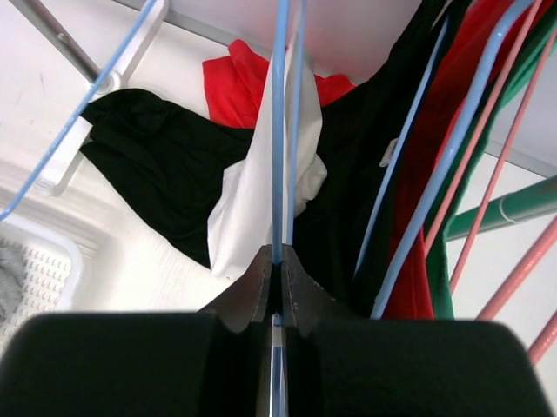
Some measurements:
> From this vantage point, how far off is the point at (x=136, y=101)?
approx. 50.9 centimetres
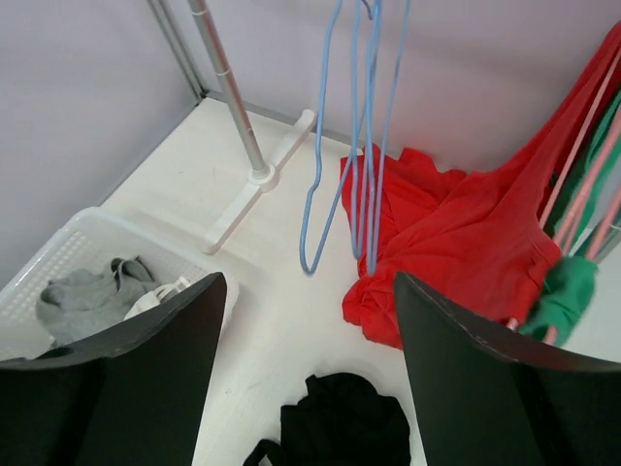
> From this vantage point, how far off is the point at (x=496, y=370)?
approx. 6.9 centimetres
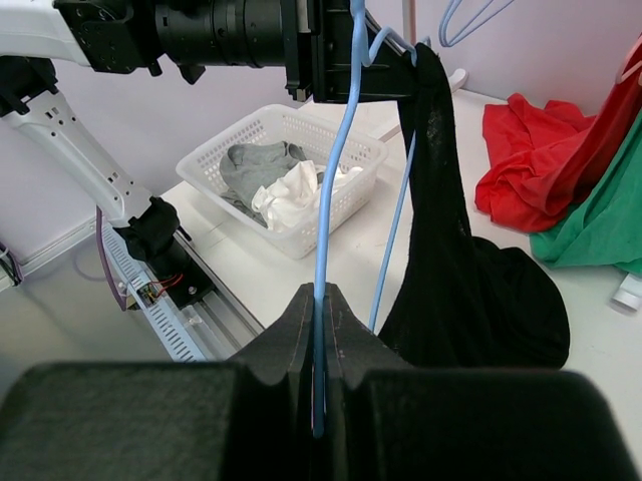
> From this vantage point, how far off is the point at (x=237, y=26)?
approx. 28.0 centimetres
